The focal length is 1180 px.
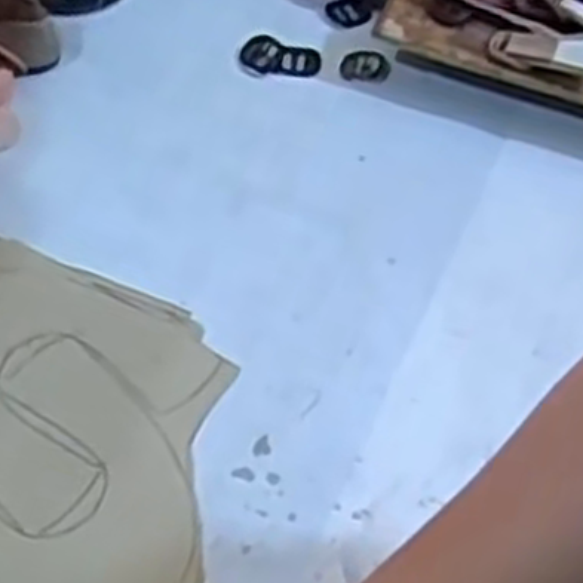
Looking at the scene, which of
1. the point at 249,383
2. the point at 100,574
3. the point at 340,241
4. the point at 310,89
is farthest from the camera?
the point at 310,89

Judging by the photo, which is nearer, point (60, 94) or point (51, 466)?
point (51, 466)

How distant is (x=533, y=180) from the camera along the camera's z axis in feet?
2.789

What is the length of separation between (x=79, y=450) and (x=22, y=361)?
0.071 meters

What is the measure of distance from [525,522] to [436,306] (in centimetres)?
29.9

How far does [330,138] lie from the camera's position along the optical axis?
0.858m

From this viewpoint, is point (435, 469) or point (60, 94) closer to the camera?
point (435, 469)

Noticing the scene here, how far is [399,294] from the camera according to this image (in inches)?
30.80

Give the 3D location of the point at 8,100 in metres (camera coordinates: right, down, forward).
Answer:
(-0.204, -0.137, 0.855)

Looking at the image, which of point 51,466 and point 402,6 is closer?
point 51,466

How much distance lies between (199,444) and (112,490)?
0.200ft

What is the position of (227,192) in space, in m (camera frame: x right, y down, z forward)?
(-0.045, -0.070, 0.832)

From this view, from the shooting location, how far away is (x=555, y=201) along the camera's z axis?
2.753 feet

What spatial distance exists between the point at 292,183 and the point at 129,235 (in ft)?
0.403

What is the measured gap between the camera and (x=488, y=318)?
776 mm

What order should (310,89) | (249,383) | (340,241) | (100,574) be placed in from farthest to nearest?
1. (310,89)
2. (340,241)
3. (249,383)
4. (100,574)

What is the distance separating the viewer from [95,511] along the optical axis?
67.0 cm

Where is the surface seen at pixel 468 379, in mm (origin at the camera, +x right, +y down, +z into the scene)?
(112, 56, 747)

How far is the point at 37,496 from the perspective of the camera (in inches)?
26.44

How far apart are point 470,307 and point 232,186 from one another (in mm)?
189

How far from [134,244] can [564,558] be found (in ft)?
1.311

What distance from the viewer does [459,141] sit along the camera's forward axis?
86.8 cm

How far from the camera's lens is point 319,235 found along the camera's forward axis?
80.8cm
